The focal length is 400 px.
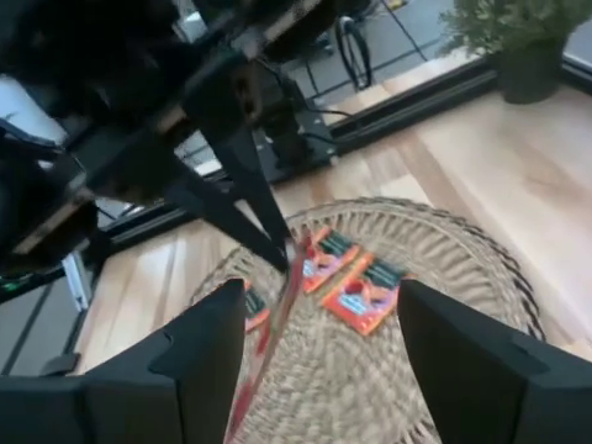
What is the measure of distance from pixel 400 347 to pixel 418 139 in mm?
319

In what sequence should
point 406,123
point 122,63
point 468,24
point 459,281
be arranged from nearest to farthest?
1. point 122,63
2. point 459,281
3. point 468,24
4. point 406,123

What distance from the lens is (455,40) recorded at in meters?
0.480

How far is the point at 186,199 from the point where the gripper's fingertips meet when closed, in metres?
0.068

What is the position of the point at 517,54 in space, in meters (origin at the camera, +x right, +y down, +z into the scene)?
(0.255, -0.193, 0.468)

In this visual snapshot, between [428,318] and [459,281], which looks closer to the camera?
[428,318]

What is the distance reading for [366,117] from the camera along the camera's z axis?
0.627m

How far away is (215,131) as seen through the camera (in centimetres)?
14.6

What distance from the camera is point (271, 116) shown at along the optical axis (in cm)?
56.7

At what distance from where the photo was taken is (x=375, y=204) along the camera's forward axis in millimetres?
488

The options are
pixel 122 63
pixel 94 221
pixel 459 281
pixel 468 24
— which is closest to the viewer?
pixel 122 63

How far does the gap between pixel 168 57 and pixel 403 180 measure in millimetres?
406

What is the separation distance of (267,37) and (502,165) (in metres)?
0.385

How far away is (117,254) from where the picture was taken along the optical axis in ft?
2.174

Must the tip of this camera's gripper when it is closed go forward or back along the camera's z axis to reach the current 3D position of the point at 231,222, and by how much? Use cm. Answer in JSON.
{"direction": "forward", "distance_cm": 4.2}

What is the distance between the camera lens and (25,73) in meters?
0.126

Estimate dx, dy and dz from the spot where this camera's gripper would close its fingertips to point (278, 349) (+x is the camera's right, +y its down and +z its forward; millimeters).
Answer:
(-25, 104, 277)

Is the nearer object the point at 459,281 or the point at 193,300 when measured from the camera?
the point at 459,281

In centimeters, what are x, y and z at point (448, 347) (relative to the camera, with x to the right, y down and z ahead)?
(3.0, 2.5, 8.0)

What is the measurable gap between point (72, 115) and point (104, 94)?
1.5 centimetres

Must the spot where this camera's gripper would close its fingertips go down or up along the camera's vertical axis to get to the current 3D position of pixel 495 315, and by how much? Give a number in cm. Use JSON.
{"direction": "down", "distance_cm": 5.7}

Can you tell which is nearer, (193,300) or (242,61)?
(242,61)

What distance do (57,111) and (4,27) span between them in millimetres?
35

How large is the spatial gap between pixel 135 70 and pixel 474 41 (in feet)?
1.445

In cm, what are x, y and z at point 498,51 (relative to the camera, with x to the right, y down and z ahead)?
(23.5, -19.8, 47.0)

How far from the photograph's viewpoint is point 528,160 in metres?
0.449

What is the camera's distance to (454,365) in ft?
0.256
